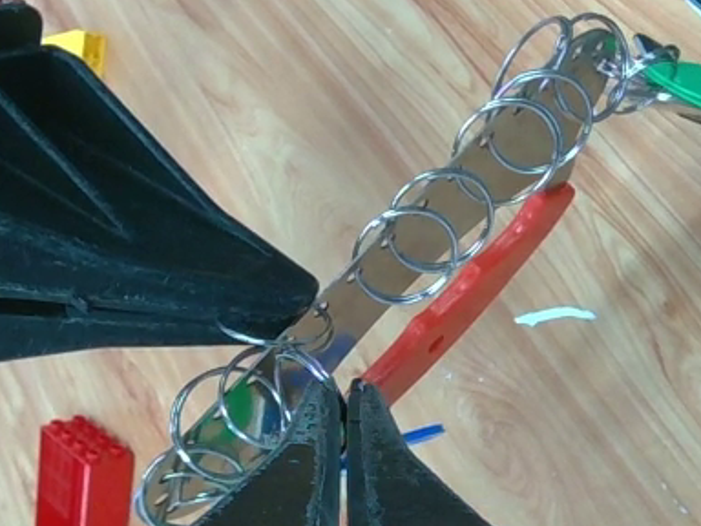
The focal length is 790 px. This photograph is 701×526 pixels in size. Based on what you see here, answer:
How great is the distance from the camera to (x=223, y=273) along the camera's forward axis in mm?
154

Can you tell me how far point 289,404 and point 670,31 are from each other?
0.195 m

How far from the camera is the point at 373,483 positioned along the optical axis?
0.309 ft

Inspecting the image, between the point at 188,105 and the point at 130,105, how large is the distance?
5.9 cm

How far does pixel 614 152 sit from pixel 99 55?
0.348 metres

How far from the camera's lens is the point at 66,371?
561 mm

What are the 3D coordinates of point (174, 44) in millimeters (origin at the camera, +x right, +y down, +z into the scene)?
(-100, -123, 455)

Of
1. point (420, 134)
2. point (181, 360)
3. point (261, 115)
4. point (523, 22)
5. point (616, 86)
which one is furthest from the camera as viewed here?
point (181, 360)

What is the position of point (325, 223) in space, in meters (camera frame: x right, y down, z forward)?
(-0.012, -0.018, 0.382)

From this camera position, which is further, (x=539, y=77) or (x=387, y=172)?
(x=387, y=172)

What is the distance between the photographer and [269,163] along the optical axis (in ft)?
1.335

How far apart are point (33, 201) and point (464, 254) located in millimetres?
89

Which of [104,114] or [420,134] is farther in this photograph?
[420,134]

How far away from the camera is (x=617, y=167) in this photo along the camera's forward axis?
283 millimetres

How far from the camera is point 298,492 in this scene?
0.091 meters

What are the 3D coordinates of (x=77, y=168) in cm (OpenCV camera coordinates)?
(-5.3, -1.8, 15.6)

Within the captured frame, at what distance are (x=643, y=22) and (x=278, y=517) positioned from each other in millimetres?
246

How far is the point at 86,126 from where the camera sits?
6.72 inches

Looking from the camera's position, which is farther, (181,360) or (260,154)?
(181,360)

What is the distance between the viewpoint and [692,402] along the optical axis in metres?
0.268

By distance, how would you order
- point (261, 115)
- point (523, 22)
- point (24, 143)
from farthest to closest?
point (261, 115), point (523, 22), point (24, 143)

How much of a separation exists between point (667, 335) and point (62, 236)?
0.695 feet

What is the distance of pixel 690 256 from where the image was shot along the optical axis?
266 millimetres
